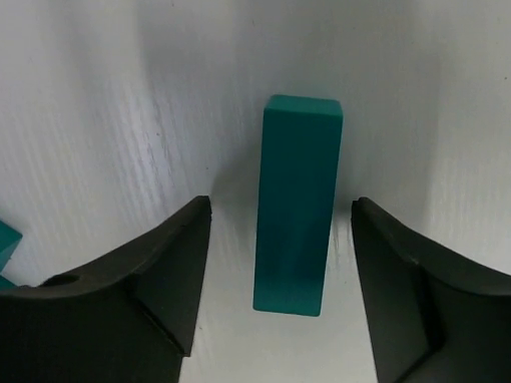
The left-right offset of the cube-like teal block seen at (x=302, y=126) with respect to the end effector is 7 millimeters right.
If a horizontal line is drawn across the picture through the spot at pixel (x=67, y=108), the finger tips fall below it.
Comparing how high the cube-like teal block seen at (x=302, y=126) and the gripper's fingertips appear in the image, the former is higher.
